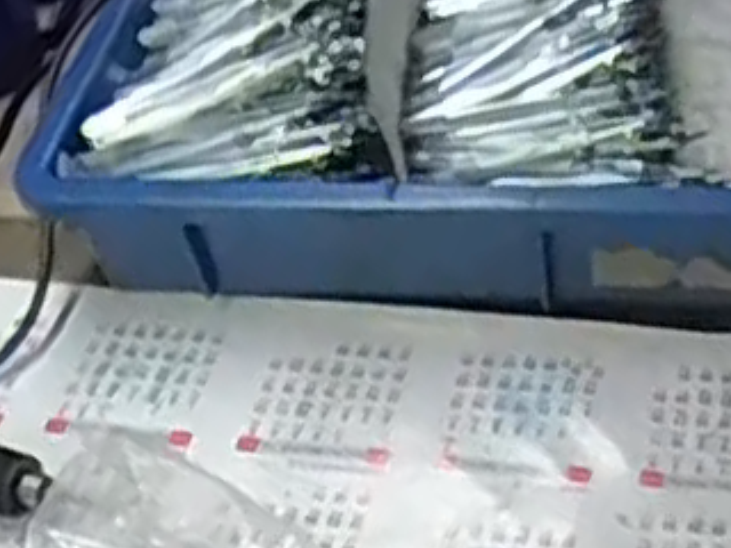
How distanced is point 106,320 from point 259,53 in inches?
5.36

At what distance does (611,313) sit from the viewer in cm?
57.1

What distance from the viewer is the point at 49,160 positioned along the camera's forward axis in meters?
0.58

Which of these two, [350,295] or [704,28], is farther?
[704,28]

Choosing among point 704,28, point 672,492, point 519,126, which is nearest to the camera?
point 672,492

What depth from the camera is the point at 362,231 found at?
21.47 inches

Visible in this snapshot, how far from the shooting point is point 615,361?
0.55 meters

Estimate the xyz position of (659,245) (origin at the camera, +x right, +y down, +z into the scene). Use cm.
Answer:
(11.8, -1.1, 53.0)

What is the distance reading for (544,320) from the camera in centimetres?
56.2

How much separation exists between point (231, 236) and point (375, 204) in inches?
2.87

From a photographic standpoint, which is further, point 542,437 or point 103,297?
point 103,297

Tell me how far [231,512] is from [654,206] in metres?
0.20

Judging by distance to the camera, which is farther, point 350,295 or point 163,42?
point 163,42

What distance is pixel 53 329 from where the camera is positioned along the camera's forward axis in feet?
2.01

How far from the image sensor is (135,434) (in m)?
0.57

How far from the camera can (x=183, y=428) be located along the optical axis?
0.57 metres

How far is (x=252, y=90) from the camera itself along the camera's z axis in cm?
57.9

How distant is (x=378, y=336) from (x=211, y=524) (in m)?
0.11

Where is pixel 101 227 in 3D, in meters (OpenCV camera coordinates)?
(-0.110, -0.020, 0.583)

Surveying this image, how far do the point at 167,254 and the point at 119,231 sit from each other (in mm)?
22

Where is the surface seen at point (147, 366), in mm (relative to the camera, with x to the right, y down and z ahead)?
(-92, 40, 592)

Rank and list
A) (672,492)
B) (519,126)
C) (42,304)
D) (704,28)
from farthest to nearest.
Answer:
(704,28)
(42,304)
(519,126)
(672,492)

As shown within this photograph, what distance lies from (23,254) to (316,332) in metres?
0.15
